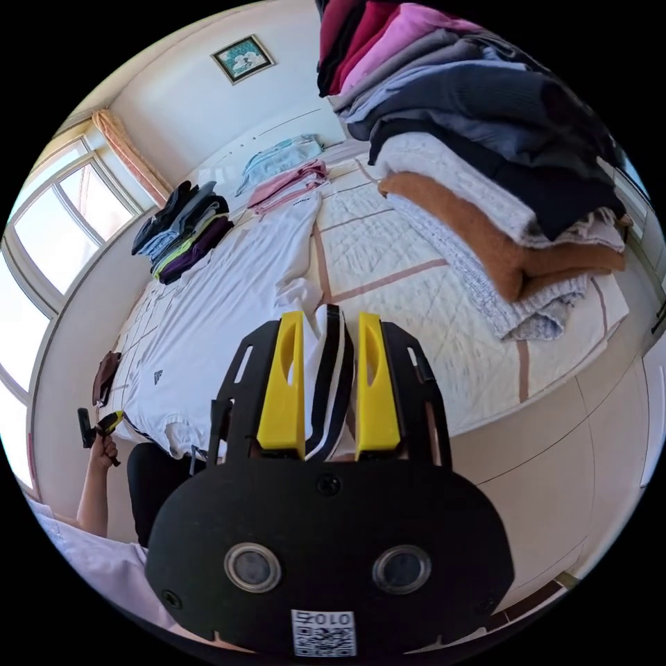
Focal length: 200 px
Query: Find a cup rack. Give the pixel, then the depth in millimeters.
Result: No cup rack in view, so I can't say.
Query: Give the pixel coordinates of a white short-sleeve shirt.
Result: [227, 297]
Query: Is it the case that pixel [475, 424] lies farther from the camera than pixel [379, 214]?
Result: no
